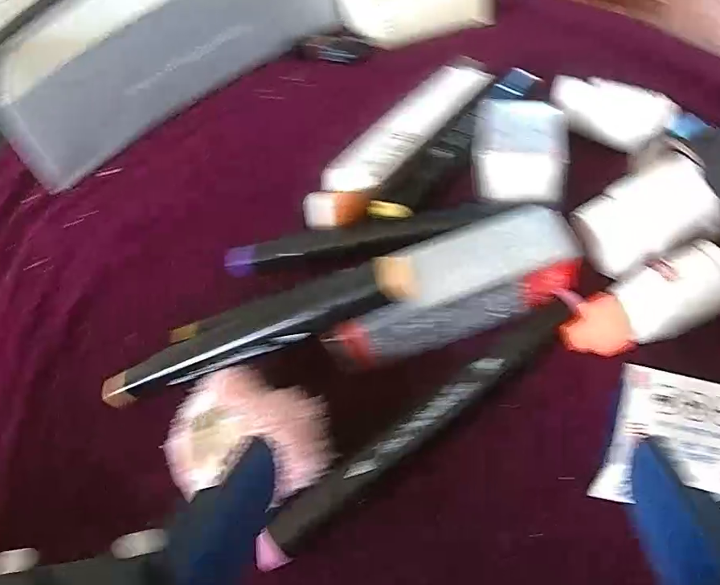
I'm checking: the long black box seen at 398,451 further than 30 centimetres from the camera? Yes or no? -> no
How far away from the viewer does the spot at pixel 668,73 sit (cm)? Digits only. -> 26.4
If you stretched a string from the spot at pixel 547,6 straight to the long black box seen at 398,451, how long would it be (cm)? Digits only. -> 39.1
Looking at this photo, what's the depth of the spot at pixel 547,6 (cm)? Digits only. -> 35.3
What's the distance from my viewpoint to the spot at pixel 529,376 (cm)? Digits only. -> 16.6
